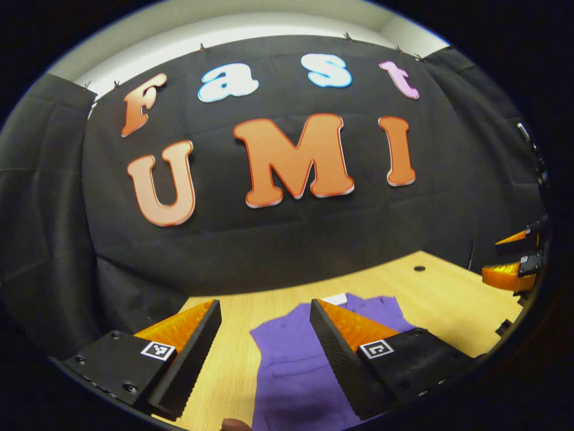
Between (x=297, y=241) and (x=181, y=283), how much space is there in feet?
1.786

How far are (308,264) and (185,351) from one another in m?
0.692

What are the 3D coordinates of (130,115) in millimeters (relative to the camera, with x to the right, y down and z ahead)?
(-681, -530, 522)

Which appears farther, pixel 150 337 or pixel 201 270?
pixel 201 270

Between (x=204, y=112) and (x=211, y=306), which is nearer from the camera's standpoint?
(x=211, y=306)

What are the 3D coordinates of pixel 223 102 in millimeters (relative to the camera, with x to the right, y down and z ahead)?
(-218, -478, 560)

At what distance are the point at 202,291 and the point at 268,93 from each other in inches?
37.69

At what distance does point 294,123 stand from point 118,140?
76.6cm

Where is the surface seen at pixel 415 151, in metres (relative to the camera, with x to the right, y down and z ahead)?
(0.559, -0.308, 0.637)

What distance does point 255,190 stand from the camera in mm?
622

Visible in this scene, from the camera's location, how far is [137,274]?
0.653m

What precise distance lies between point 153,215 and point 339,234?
727 millimetres

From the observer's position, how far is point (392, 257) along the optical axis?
0.750m

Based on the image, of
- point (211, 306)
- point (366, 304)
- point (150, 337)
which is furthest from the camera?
point (366, 304)

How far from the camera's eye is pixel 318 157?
2.006 feet

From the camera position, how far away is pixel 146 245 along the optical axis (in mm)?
636

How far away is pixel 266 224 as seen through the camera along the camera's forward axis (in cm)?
66.5

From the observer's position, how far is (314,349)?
40.1 cm

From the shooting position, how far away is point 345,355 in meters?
0.067

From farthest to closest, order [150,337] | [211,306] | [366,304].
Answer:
[366,304]
[211,306]
[150,337]

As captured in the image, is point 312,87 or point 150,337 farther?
point 312,87

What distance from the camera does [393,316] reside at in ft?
1.383

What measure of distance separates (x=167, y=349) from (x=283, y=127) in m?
0.679
